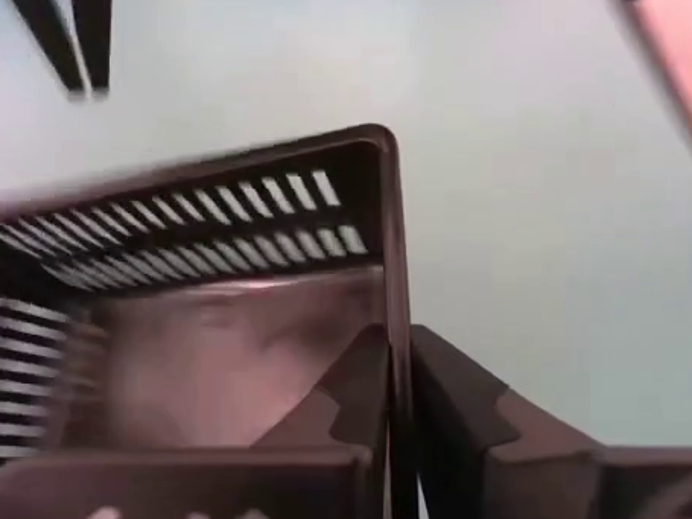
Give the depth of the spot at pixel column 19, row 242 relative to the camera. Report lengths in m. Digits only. 0.163
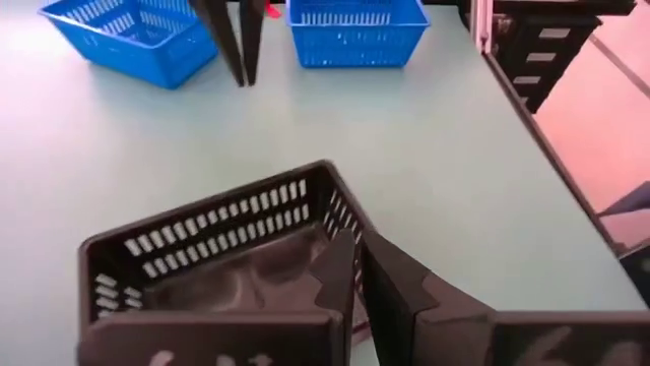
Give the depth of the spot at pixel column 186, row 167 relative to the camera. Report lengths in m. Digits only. 0.288
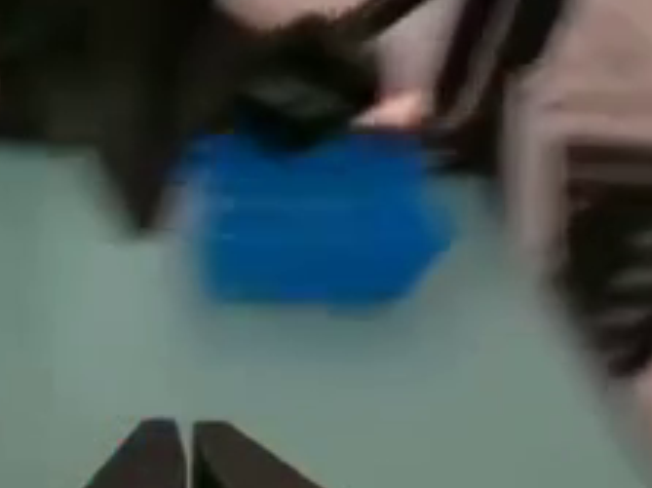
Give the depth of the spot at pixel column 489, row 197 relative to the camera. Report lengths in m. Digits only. 0.809
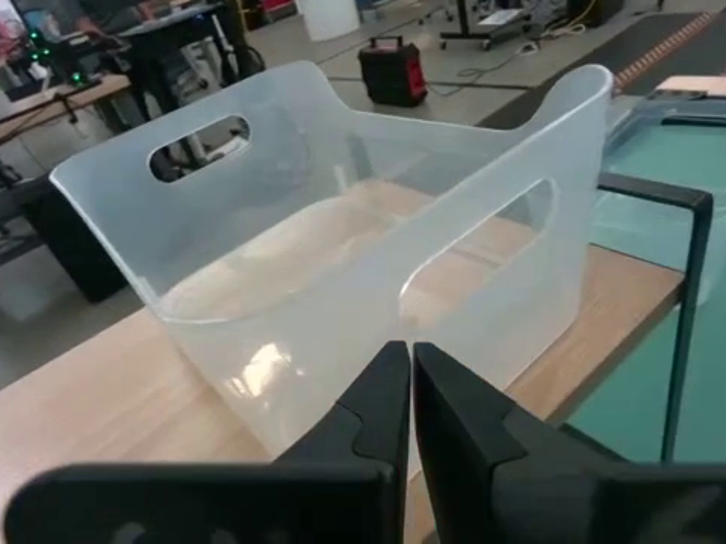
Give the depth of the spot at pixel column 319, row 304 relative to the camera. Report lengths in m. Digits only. 0.128
